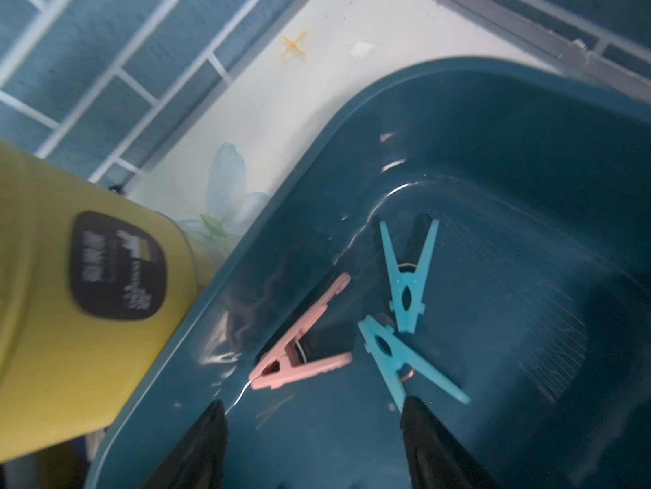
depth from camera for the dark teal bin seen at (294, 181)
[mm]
114 millimetres
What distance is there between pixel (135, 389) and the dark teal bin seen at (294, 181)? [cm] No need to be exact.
10 centimetres
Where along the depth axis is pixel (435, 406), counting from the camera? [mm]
134 millimetres
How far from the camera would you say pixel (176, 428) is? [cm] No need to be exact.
13 centimetres
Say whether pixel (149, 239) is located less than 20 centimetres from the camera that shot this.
yep
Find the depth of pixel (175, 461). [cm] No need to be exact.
6 centimetres
